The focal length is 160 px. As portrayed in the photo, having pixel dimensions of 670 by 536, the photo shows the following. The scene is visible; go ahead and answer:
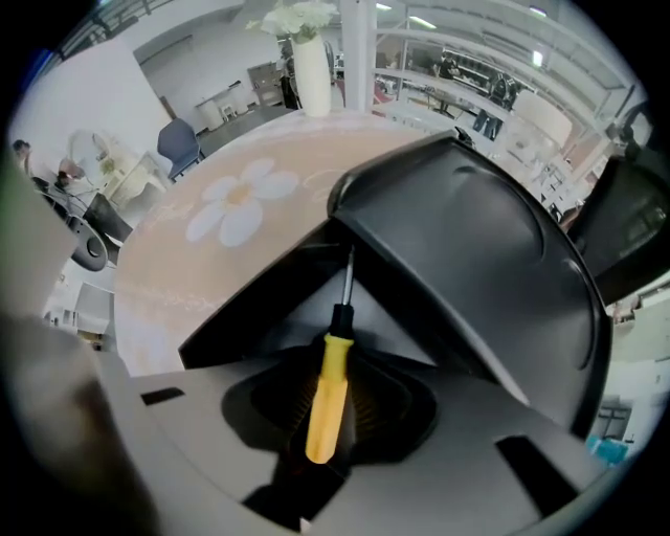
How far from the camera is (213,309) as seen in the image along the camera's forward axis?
14.0 cm

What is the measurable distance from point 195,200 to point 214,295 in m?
0.208

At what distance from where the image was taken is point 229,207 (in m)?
0.196

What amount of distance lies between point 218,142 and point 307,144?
11.380ft

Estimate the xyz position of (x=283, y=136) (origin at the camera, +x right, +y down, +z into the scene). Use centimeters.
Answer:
(-11.2, -27.9, 26.4)

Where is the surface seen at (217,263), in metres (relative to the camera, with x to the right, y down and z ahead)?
(-0.142, -0.008, 0.162)

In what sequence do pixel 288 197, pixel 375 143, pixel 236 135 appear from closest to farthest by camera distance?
pixel 288 197, pixel 375 143, pixel 236 135

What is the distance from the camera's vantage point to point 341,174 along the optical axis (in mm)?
199

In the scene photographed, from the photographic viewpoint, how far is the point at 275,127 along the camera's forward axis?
0.291 meters

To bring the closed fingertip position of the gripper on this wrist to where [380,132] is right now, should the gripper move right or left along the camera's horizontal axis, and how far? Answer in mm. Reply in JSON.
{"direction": "right", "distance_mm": 92}

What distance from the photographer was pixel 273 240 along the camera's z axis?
16.7 cm

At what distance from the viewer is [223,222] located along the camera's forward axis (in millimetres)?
186

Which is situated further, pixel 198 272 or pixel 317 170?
pixel 317 170

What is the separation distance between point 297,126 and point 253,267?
34.5 centimetres

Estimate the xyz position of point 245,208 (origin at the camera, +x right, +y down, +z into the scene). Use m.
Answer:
(-0.124, -0.083, 0.191)

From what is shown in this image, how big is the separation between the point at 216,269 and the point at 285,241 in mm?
91

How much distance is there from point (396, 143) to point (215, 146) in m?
3.517

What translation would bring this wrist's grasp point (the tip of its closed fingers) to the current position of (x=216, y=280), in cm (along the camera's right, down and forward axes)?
(-13.0, -4.2, 4.8)

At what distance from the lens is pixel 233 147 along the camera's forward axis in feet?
0.906

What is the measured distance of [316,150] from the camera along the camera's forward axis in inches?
9.07

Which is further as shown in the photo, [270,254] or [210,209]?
[210,209]

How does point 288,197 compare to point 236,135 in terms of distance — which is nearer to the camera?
point 288,197

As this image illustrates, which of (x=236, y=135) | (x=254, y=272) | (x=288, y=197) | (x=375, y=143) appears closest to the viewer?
(x=254, y=272)

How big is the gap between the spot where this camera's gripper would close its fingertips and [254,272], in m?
0.104

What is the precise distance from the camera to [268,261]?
15.8 centimetres

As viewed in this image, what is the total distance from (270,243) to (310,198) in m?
0.075
